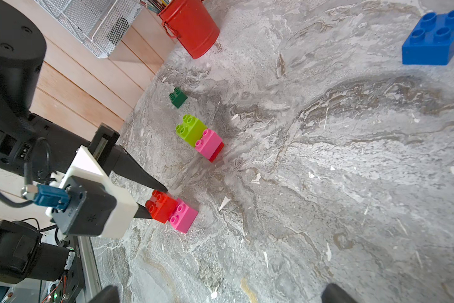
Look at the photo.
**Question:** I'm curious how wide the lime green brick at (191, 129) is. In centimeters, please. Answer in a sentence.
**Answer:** The width of the lime green brick at (191, 129) is 3.3 cm.

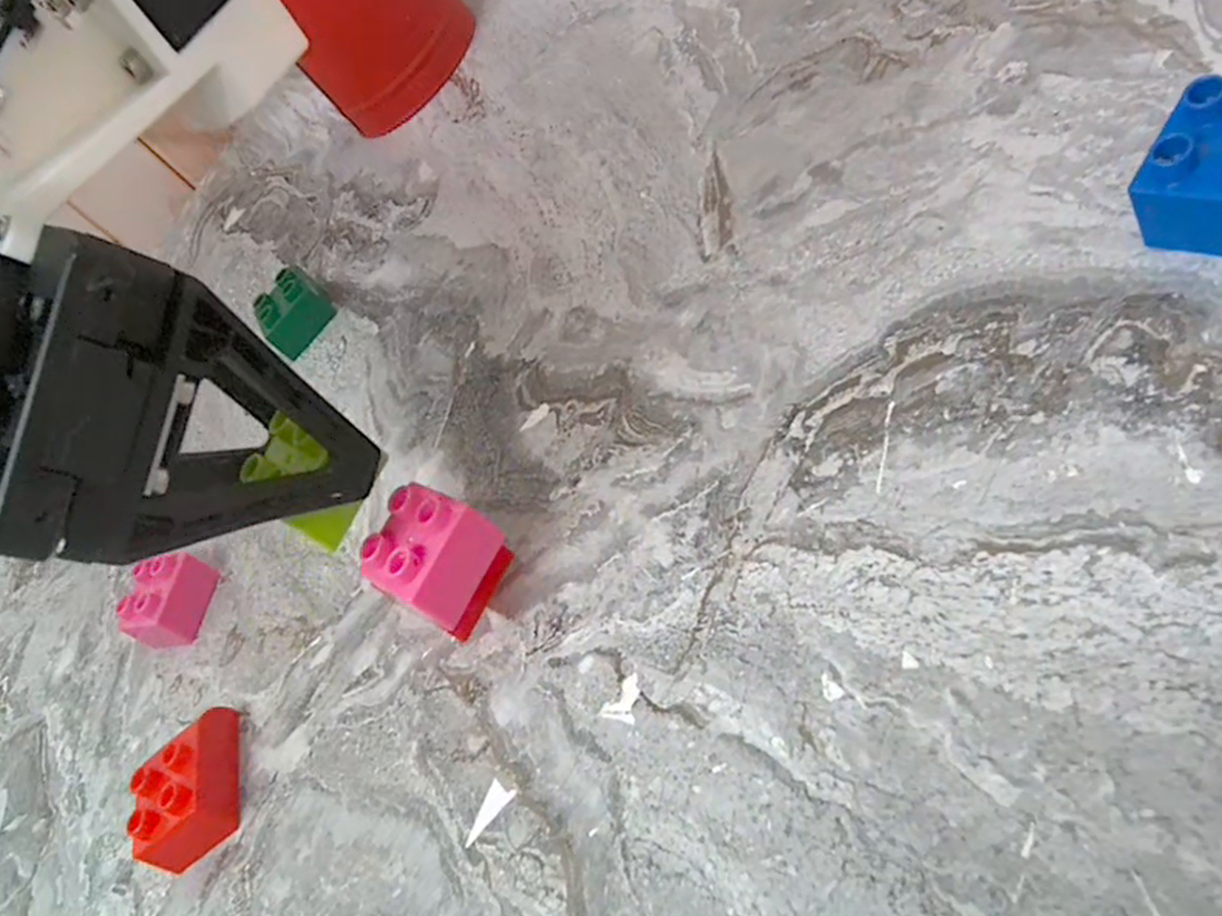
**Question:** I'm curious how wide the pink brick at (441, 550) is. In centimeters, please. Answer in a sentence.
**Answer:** The width of the pink brick at (441, 550) is 4.0 cm.

